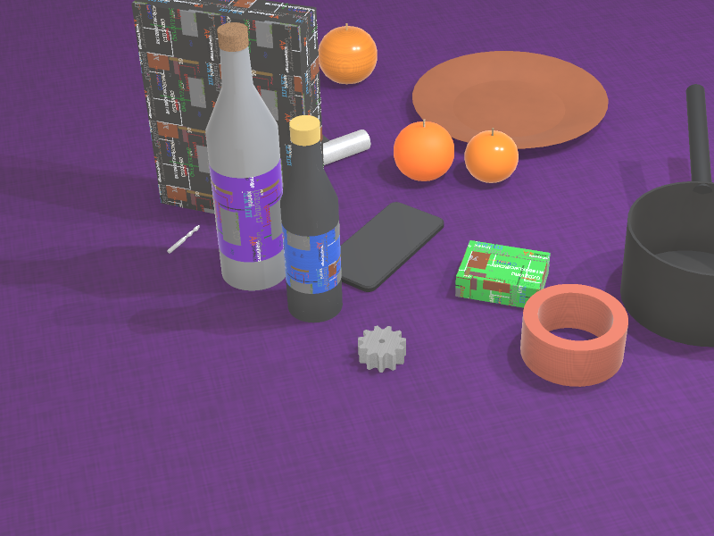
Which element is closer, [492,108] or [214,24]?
[214,24]

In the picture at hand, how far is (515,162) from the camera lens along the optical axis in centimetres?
150.0

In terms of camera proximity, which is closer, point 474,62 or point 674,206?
point 674,206

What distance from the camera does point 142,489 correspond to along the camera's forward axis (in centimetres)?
113.6

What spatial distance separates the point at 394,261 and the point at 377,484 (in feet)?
1.083

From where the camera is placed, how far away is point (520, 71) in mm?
1730

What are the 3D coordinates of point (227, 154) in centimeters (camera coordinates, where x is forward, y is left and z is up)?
(126.0, 13.4, 11.7)

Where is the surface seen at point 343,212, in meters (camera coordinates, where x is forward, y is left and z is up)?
(1.483, 0.017, 0.068)

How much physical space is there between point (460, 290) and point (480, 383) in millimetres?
139

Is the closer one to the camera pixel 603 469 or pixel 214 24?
pixel 603 469

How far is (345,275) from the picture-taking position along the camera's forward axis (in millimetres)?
1371

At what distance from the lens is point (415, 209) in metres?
1.469

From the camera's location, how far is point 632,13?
1.884m

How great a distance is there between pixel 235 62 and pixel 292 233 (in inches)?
7.12

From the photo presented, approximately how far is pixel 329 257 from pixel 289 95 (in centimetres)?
19.6

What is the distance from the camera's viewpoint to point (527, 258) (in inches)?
53.22

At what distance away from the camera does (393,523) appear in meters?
1.097
